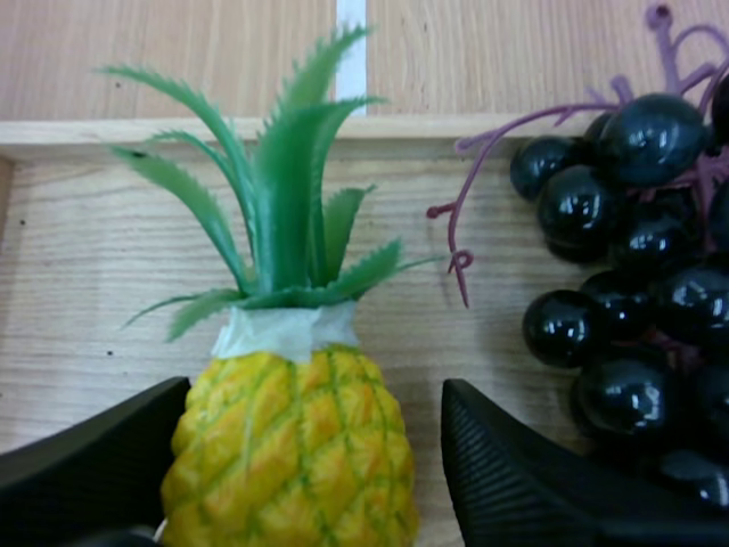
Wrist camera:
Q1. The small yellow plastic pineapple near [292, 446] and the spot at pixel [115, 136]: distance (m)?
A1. My estimate is 0.122 metres.

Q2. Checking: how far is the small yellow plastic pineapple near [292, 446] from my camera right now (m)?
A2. Roughly 0.079 metres from the viewpoint.

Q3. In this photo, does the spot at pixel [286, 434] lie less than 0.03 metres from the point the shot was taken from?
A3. No.

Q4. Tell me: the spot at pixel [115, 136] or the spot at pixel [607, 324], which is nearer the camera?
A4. The spot at pixel [607, 324] sits closer.

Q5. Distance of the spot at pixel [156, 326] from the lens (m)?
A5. Approximately 0.146 metres.

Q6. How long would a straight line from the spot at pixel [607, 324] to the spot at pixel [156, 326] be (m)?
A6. They're about 0.135 metres apart.

